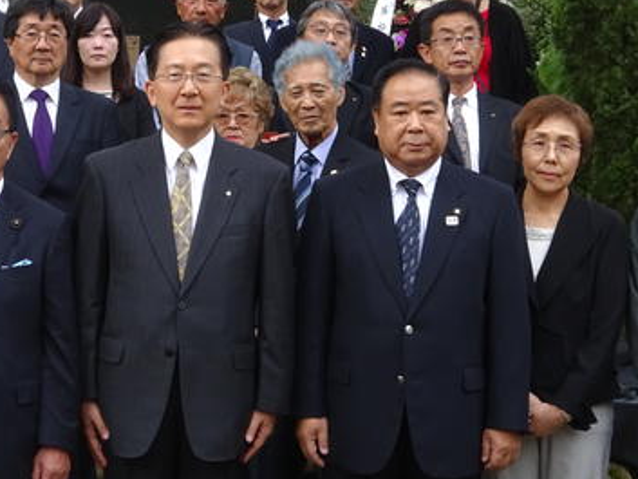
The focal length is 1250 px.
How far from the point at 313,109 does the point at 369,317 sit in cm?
102

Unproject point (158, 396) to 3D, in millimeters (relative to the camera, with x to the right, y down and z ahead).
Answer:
(-444, 434, 3453)

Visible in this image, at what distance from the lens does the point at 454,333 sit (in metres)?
3.67

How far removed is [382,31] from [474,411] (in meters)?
2.85

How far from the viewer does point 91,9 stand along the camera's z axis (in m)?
4.80

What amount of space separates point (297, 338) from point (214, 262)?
386mm

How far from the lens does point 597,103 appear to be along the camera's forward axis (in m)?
5.67

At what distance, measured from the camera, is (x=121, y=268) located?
3.50 m

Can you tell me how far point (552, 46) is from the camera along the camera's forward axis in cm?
679

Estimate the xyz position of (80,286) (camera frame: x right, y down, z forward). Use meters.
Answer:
(-0.68, 0.14, 3.55)

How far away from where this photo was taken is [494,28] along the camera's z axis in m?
5.59

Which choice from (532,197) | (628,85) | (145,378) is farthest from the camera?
(628,85)

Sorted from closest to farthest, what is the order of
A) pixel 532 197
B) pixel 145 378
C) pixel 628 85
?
pixel 145 378, pixel 532 197, pixel 628 85

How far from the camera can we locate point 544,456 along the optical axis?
409 centimetres

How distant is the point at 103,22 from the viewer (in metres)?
4.79

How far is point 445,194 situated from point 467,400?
61 cm

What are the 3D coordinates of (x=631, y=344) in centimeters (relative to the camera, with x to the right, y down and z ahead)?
(100, 33, 410)

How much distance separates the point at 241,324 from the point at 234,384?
17 centimetres

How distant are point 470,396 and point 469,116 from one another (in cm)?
143

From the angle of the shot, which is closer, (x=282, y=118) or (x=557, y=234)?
(x=557, y=234)

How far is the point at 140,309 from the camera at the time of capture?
3468 millimetres

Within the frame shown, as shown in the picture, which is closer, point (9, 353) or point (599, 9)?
point (9, 353)
